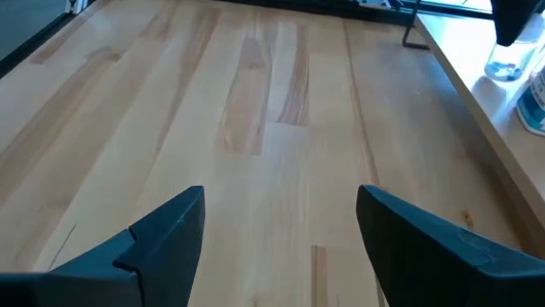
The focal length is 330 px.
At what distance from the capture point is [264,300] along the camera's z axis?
206 millimetres

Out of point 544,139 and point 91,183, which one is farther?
point 544,139

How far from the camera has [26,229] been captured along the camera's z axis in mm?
217

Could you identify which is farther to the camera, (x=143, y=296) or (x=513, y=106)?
(x=513, y=106)

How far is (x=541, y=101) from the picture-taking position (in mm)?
276

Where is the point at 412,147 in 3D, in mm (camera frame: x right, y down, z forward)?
(133, -6, 325)

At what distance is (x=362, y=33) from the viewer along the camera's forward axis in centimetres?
50.0

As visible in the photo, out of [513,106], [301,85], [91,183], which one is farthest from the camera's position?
[301,85]

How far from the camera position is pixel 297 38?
1.520ft

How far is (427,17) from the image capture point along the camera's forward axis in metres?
0.450

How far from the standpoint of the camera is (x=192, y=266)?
9.1cm

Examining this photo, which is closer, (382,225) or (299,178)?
(382,225)

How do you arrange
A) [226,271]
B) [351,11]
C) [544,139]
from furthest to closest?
[351,11] → [544,139] → [226,271]

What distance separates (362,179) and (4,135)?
1.004 feet

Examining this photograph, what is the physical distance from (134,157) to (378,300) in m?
0.210

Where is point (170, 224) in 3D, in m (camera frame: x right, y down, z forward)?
(-0.024, 0.016, 0.077)

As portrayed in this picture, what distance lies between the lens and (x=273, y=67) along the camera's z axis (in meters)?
0.402

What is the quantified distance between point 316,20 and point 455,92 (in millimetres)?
229

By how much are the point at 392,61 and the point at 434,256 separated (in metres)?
0.420

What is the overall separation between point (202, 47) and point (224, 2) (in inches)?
6.07

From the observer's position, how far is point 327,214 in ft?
0.845

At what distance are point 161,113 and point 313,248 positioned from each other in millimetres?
189

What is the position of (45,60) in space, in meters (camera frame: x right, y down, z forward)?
(-0.252, -0.104, 0.358)
